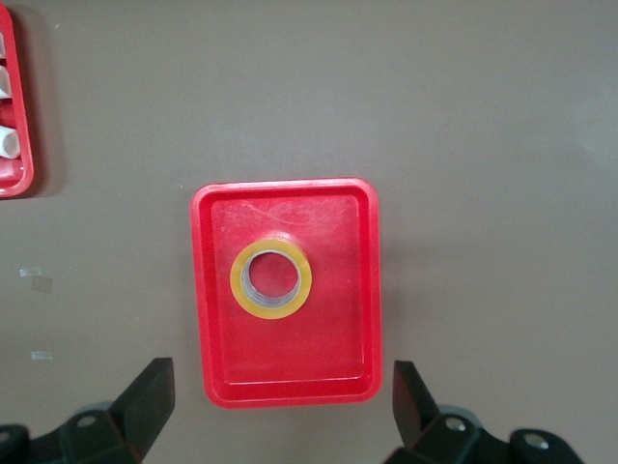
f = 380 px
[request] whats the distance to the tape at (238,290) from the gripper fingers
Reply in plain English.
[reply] The tape at (238,290) lies roughly 0.363 meters from the fingertips.
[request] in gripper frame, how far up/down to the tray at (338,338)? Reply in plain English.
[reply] The up/down move of the end effector in its own frame that lines it up with the tray at (338,338) is 0.149 meters down.
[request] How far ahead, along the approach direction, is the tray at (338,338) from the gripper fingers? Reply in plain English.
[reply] Along the tool axis, the tray at (338,338) sits beyond the tool tip by 0.397 meters.
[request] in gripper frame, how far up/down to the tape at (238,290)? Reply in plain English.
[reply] For the arm to point straight at the tape at (238,290), its up/down shift in the gripper's frame is 0.059 meters down.
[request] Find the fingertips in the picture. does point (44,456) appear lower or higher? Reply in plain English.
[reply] In the picture, point (44,456) appears lower than the fingertips.
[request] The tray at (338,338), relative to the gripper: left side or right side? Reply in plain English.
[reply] Relative to the gripper, the tray at (338,338) is on the right.
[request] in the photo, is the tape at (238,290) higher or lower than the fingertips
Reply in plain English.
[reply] In the photo, the tape at (238,290) appears higher than the fingertips.
